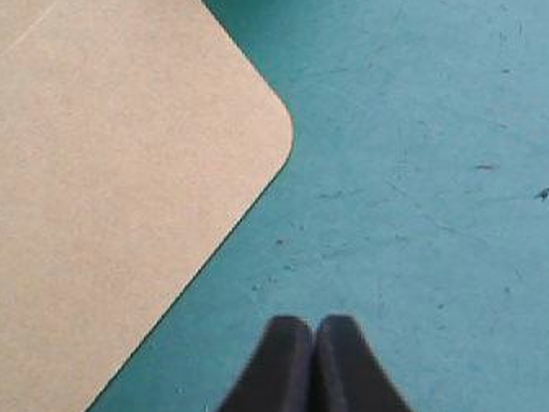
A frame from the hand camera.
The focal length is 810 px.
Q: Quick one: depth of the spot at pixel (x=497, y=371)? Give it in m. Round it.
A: About 0.22 m.
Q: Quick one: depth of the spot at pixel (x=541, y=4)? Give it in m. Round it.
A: About 0.26 m.
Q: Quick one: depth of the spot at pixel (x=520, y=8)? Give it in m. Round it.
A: About 0.26 m.
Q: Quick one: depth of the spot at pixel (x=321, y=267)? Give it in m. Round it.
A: About 0.24 m.
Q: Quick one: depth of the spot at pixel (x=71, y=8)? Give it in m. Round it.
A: About 0.28 m.
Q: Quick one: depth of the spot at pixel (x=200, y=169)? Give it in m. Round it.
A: About 0.25 m.
